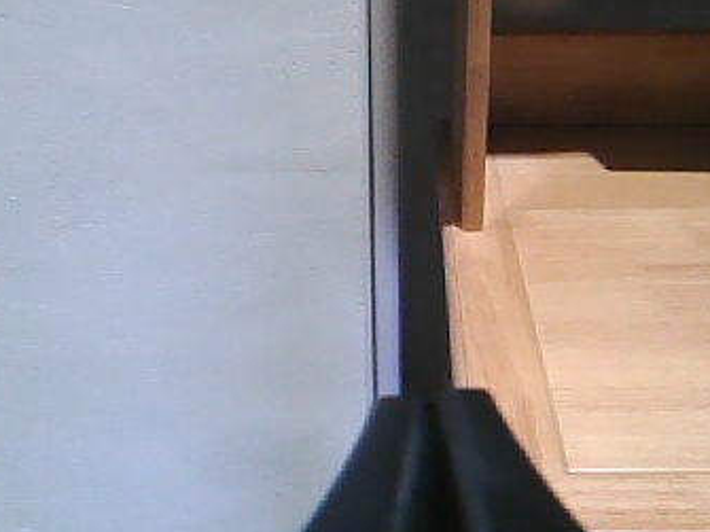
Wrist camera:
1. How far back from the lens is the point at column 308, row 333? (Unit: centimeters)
74.6
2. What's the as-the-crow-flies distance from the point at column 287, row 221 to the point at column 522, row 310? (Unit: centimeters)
18.2
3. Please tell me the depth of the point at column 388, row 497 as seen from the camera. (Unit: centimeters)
9.4
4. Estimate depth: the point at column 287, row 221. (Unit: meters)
0.707
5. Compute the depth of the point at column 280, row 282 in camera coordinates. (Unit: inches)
28.7
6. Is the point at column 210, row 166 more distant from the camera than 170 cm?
No
